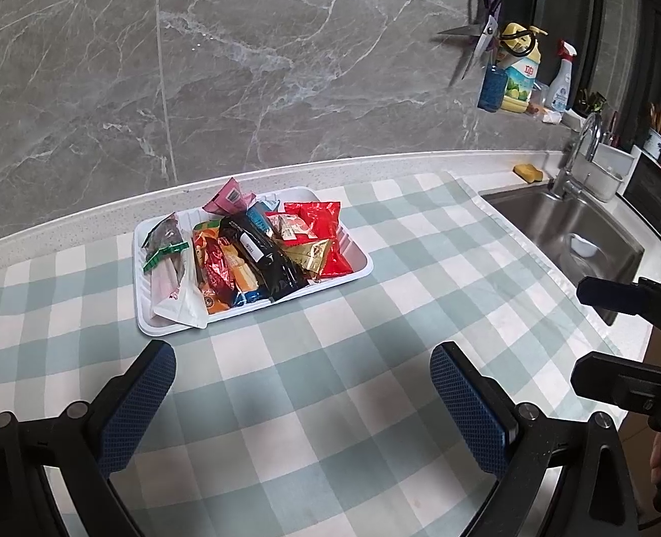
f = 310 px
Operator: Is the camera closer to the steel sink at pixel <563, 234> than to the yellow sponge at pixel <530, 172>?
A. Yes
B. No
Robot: B.
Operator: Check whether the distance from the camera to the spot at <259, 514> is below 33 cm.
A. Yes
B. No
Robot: A.
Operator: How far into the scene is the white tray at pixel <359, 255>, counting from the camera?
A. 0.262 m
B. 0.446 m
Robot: B.
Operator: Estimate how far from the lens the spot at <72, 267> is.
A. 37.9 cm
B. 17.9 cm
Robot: A.
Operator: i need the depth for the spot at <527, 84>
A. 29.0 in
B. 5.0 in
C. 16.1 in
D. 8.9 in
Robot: A.
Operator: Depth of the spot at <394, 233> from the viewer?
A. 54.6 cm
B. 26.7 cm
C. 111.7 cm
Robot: A.
